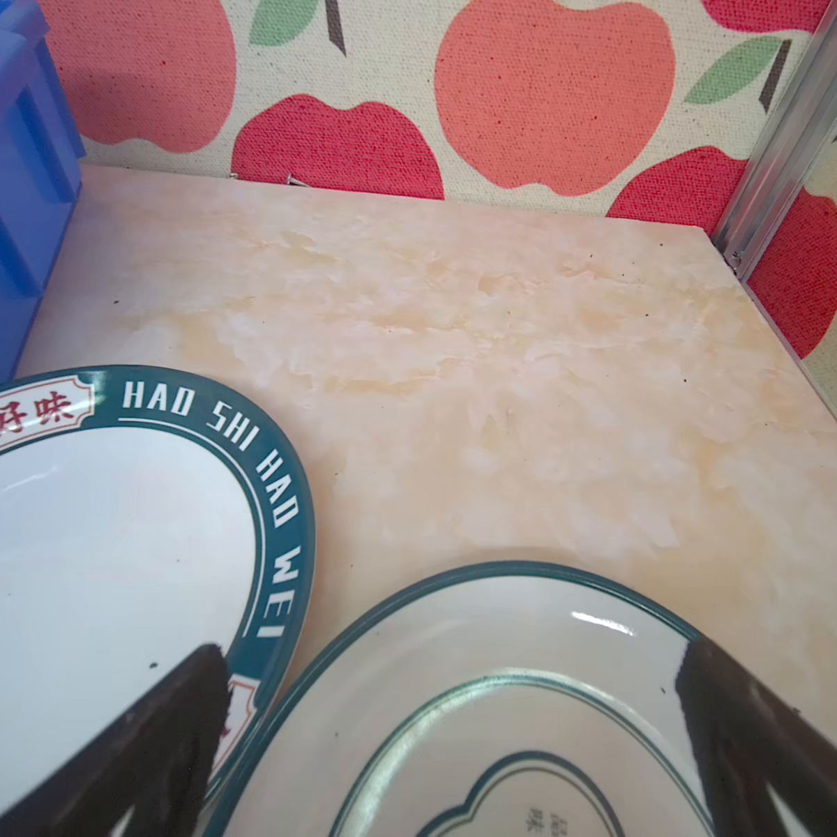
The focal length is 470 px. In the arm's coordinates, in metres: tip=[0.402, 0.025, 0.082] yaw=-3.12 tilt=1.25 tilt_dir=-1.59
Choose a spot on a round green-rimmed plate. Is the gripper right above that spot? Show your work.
Round green-rimmed plate: pixel (489, 710)
Where the gripper would land: (425, 743)
Offset right in the image: about 0.020 m
Offset up in the image: about 0.009 m
Image right, in the arm's axes = (cos(yaw), sin(yaw)) = (cos(-3.12), sin(-3.12)) = (-1.000, -0.022)
Image up, in the arm's axes = (-sin(yaw), cos(yaw)) = (0.022, -1.000)
Move = offset right * image right + offset up * image up = 0.020 * (-1.000, -0.022) + 0.009 * (0.022, -1.000) = (-0.020, -0.009) m
Target = tip + move = (0.402, 0.025) + (-0.020, -0.009) = (0.382, 0.016) m
Length of the move = sqrt((-0.020)^2 + (-0.009)^2) = 0.022 m
Lined up (within 0.02 m)? 0.022 >= 0.02, so no
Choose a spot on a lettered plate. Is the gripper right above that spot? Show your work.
Lettered plate: pixel (71, 527)
Where the gripper would land: (425, 743)
Offset right in the image: about -0.133 m
Offset up in the image: about 0.061 m
Image right, in the arm's axes = (cos(yaw), sin(yaw)) = (cos(-3.12), sin(-3.12)) = (-1.000, -0.022)
Image up, in the arm's axes = (-sin(yaw), cos(yaw)) = (0.022, -1.000)
Move = offset right * image right + offset up * image up = -0.133 * (-1.000, -0.022) + 0.061 * (0.022, -1.000) = (0.134, -0.058) m
Target = tip + move = (0.402, 0.025) + (0.134, -0.058) = (0.536, -0.033) m
Length of the move = sqrt(0.134^2 + (-0.058)^2) = 0.146 m
Lined up (within 0.02 m)? 0.146 >= 0.02, so no
